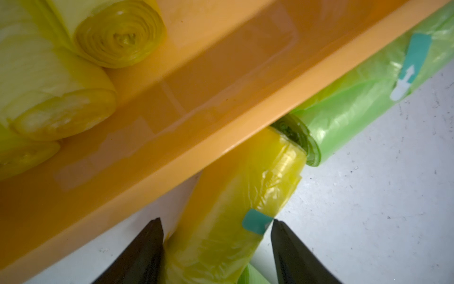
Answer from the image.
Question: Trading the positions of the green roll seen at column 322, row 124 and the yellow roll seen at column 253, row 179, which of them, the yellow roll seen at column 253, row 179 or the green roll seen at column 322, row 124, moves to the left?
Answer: the green roll

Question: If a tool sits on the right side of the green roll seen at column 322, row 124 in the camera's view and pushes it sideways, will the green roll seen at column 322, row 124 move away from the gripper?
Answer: no

